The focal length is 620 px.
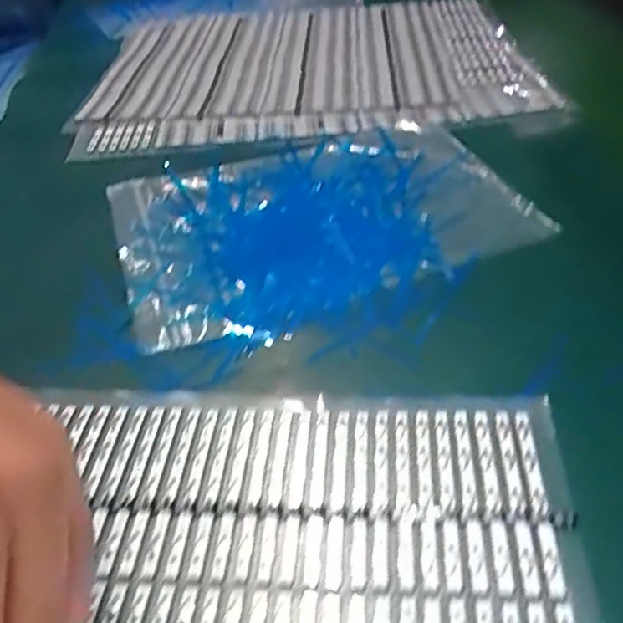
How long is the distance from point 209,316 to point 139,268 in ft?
0.159

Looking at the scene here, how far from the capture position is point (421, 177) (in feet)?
1.069

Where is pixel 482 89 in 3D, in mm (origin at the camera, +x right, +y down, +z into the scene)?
(114, -148, 411)

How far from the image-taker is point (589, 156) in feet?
1.096

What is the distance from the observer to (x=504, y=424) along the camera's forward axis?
0.665ft

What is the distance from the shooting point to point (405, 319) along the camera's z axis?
10.22 inches

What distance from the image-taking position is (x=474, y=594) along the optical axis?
0.163 metres

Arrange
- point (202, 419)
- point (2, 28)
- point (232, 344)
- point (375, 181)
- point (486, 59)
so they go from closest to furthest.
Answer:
point (202, 419) → point (232, 344) → point (375, 181) → point (486, 59) → point (2, 28)

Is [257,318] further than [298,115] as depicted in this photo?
No

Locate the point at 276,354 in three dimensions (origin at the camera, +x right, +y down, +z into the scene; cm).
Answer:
(-1.4, 1.7, 24.0)

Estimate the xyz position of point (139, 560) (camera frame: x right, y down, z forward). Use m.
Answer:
(-0.050, 0.072, 0.178)

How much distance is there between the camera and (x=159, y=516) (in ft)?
0.615

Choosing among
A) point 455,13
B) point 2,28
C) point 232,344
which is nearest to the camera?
point 232,344

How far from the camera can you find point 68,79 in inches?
18.63

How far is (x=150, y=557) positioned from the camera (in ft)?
0.586

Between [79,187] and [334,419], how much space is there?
8.46 inches

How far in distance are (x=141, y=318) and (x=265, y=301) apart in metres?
0.052

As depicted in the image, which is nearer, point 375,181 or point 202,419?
point 202,419

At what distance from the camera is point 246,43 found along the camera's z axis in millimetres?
500

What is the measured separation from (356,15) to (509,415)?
0.439 m

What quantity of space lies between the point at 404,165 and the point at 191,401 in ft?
0.614

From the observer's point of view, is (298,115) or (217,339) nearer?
(217,339)

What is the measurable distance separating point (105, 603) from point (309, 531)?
59 mm
